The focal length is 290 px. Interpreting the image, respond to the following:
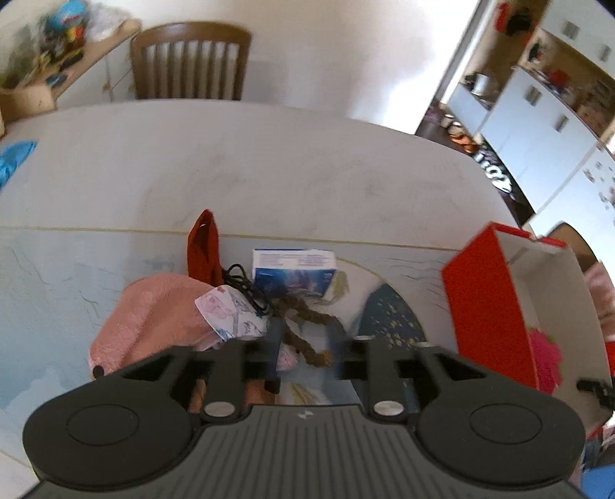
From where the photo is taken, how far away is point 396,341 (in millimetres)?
291

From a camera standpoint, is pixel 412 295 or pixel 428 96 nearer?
pixel 412 295

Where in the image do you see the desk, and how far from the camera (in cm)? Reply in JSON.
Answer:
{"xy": [269, 161], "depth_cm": 40.0}

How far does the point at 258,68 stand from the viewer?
981 millimetres

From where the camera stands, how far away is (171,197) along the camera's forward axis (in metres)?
0.333

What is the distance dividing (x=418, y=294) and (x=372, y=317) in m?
0.074

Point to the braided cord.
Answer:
(306, 309)

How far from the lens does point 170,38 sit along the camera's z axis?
2.391ft

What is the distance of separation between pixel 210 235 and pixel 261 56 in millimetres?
1014

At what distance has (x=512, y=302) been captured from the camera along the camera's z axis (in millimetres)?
220

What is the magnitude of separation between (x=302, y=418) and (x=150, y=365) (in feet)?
0.170

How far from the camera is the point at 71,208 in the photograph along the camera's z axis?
29.0cm

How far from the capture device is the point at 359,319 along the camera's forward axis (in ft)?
0.974

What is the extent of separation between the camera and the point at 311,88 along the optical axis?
1090 mm

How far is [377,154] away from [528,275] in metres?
0.335

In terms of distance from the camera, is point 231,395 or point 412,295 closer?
point 231,395

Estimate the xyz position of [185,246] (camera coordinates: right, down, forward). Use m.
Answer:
(-0.134, -0.009, 0.301)

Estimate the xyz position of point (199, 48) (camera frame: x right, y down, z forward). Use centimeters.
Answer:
(-38.9, -75.7, 80.9)

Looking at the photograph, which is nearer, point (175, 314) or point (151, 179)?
point (175, 314)
